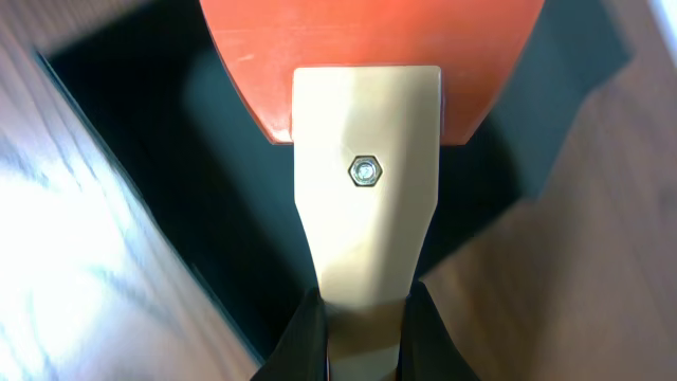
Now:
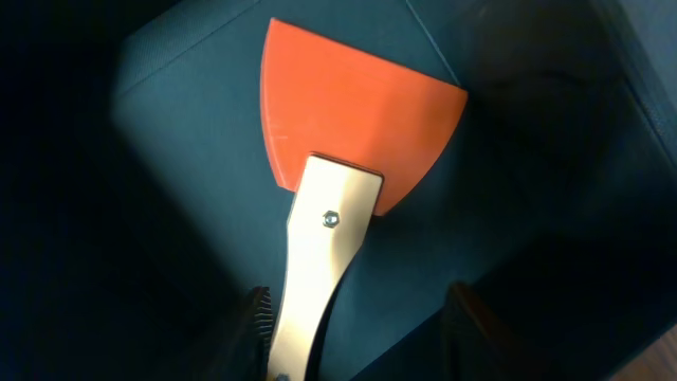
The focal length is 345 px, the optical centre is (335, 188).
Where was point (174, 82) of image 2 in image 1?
[221, 85]
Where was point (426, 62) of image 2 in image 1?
hidden
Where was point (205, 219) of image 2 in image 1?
[234, 174]
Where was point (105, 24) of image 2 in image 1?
[190, 48]
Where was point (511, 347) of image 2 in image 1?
on the gripper
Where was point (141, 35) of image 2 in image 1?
[204, 56]
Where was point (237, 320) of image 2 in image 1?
on the gripper
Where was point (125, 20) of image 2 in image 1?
[199, 46]
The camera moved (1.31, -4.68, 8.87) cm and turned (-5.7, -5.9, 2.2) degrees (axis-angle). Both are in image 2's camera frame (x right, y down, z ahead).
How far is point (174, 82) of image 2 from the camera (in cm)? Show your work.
Match in image 1: (221, 85)
Lens distortion: small
Corrected for the turn = (221, 85) rotated by (5.7, 5.9, -2.2) degrees = (252, 54)
Parallax in x = 252 − 174 = 78 px
Pixels from centre = 252 − 335 = -83 px
Depth = (focal length × move right − pixels from centre × move ahead) ÷ parallax = (345 × 1.31 − (-83) × 8.87) ÷ 78 = (451.95 − (-736.21)) ÷ 78 = 1188.16 ÷ 78 = 15.2 cm
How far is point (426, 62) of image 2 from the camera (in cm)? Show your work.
Match in image 1: hidden, so can't triangulate
Depth ≈ 16.8 cm
